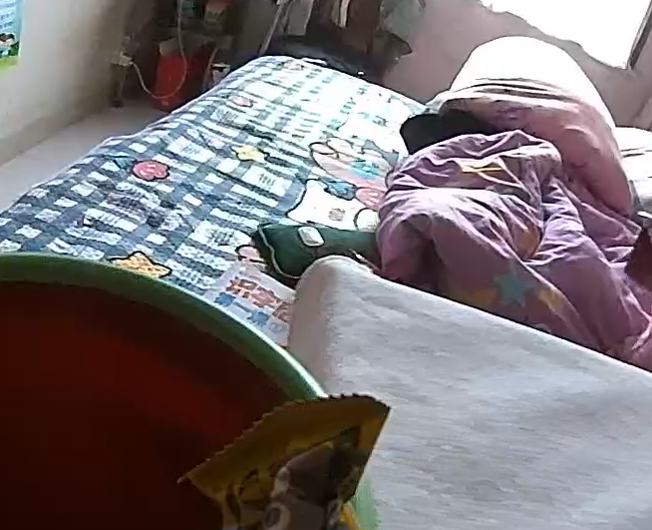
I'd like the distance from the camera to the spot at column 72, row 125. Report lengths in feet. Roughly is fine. 8ft
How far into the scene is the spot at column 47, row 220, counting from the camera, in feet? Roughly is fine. 3ft
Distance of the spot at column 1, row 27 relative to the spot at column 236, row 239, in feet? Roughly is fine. 4ft
